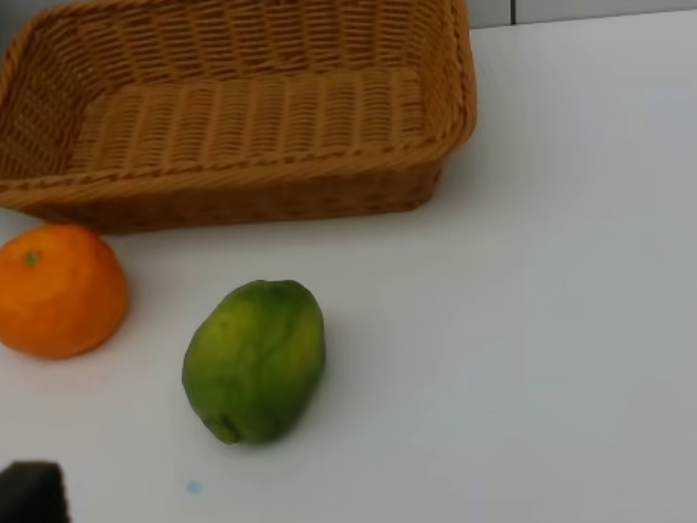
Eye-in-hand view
How far is point column 188, row 314 located from the light tan basket located at column 226, row 120? In millimeters, please. Use a full sentence.

Point column 188, row 314 and the light tan basket located at column 226, row 120 are 173 millimetres apart.

Quick check: how far is point column 684, row 439 from point column 233, row 104? In millimeters, please. Use a full sentence.

The vector from point column 684, row 439 to point column 233, row 104 has a length of 378 millimetres.

Find the depth of the light tan basket located at column 226, row 120. In millimeters, please. Use a full sentence.

The distance from the camera to the light tan basket located at column 226, row 120 is 640 millimetres.

From where the camera is, is point column 676, row 488 the more distant one compared to point column 188, row 314?

No

How distant is point column 514, row 106 from point column 315, row 381? In millimeters, please. Use a full sentence.

The straight-line distance between point column 315, row 381 and point column 514, row 106 is 260 millimetres.

For this image, is point column 233, row 104 less than 300 millimetres away from the camera?

No

what depth is point column 207, row 331 at
In millimeters, please. Use a full sentence.

Measured from the camera, point column 207, row 331 is 440 millimetres away.

